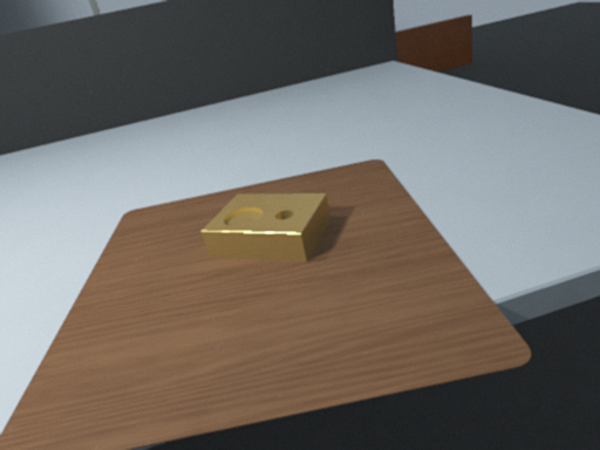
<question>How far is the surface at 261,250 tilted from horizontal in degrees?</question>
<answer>90 deg</answer>
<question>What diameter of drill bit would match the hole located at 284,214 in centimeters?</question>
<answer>1.8 cm</answer>
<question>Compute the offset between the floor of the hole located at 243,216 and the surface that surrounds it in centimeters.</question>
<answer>0.4 cm</answer>
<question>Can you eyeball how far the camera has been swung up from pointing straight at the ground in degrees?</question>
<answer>62 deg</answer>
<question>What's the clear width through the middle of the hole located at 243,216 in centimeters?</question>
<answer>3.7 cm</answer>
